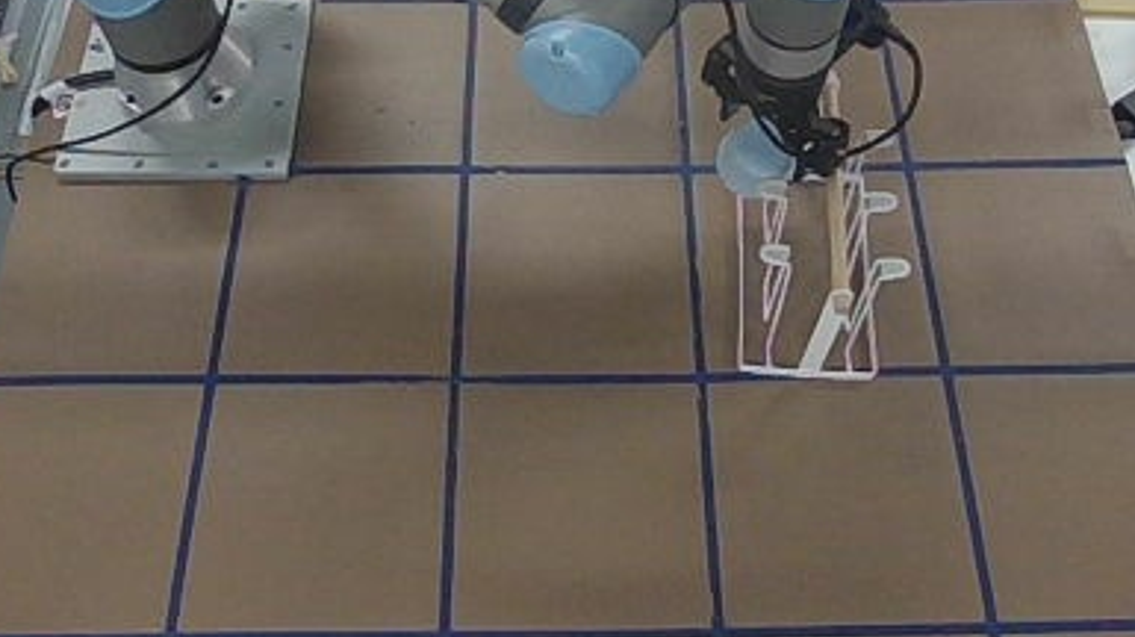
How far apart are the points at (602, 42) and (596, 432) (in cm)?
44.9
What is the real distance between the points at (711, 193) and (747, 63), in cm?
30.7
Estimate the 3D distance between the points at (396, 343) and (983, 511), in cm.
57.5
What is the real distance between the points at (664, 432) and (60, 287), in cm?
63.1
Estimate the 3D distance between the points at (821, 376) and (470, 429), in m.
0.343
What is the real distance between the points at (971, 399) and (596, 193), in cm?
42.8
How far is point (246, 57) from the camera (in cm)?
120.2
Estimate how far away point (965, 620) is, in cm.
94.6
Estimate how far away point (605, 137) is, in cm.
120.1
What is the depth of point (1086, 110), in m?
1.211
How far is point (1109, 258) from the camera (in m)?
1.119
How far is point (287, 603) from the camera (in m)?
0.958
